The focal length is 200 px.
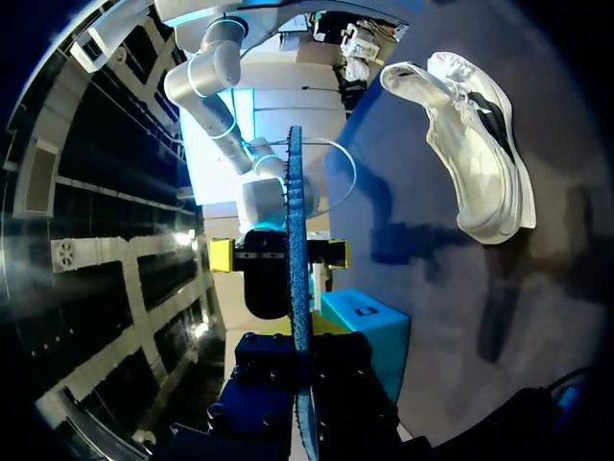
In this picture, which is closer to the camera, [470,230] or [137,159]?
[470,230]

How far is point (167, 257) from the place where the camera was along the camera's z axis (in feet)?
13.334

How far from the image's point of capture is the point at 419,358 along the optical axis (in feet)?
1.116

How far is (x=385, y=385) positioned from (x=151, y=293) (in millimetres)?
4674

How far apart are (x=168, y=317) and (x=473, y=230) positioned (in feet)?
17.419

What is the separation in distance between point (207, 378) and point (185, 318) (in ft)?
5.806

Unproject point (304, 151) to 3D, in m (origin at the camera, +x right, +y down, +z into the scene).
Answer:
(-0.007, -0.975, 2.217)

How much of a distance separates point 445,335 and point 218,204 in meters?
2.376

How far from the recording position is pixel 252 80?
2094mm

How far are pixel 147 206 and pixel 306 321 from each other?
487.2cm

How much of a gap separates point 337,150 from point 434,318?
2.502ft

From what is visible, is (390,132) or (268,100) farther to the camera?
(268,100)

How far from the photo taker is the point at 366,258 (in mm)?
632

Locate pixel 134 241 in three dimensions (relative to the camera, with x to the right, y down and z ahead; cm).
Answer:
(-345.7, 12.4, 304.6)

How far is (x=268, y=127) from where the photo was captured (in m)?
2.133

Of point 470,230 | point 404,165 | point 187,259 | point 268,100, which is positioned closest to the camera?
point 470,230

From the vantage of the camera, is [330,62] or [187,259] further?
[187,259]

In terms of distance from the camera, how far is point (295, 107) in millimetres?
2101

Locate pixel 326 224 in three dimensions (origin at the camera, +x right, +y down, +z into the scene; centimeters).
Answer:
(25.5, -13.2, 240.4)

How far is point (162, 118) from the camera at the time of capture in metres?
3.484

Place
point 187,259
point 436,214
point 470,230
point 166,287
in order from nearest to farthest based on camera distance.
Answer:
point 470,230
point 436,214
point 166,287
point 187,259

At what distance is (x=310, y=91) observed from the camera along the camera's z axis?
2.149m

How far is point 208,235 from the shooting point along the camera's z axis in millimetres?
2272
